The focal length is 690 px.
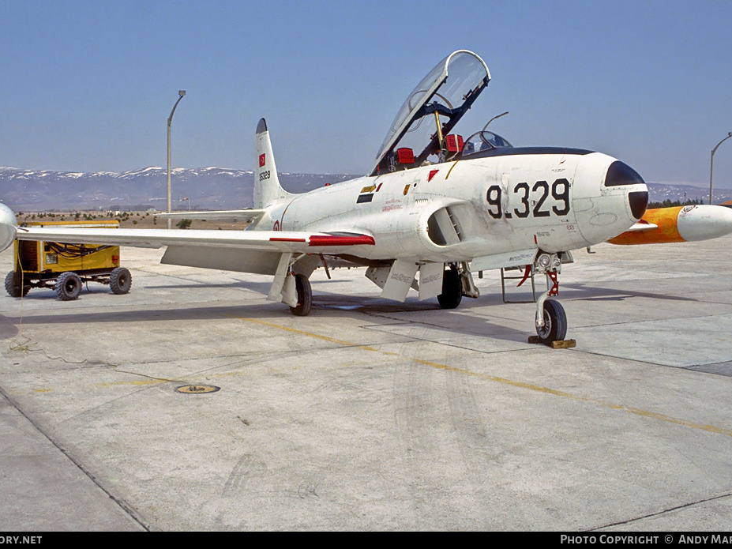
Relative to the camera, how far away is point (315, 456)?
15.4 feet

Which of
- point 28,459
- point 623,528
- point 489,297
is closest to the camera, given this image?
point 623,528

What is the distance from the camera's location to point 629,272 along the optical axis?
20442 mm

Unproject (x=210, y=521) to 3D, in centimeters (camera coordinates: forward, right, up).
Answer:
(359, -82, -129)

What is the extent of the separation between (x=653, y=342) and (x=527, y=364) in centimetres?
252

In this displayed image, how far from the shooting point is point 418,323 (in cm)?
1114

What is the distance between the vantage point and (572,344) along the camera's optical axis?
8.91 metres

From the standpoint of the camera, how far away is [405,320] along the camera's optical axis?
37.9ft

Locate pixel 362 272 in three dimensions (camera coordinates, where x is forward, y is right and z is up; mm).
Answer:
(22206, -104, 51)

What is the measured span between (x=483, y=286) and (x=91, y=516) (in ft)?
47.7

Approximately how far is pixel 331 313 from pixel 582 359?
210 inches

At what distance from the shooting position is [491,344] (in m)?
9.15

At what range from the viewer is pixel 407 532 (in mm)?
3497

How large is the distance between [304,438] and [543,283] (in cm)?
1375

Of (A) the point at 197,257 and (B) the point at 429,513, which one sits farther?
(A) the point at 197,257

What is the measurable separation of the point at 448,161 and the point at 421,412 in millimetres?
5838

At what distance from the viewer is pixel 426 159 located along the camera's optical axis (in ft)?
37.3

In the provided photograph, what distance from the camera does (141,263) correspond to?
24.6 meters

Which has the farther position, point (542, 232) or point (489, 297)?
point (489, 297)

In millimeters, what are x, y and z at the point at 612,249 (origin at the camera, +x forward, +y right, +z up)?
(32647, 11604, 1191)

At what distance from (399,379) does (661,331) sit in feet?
16.8

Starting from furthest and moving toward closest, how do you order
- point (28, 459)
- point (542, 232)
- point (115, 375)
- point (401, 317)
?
point (401, 317) → point (542, 232) → point (115, 375) → point (28, 459)

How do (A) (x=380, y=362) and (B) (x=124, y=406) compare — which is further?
(A) (x=380, y=362)
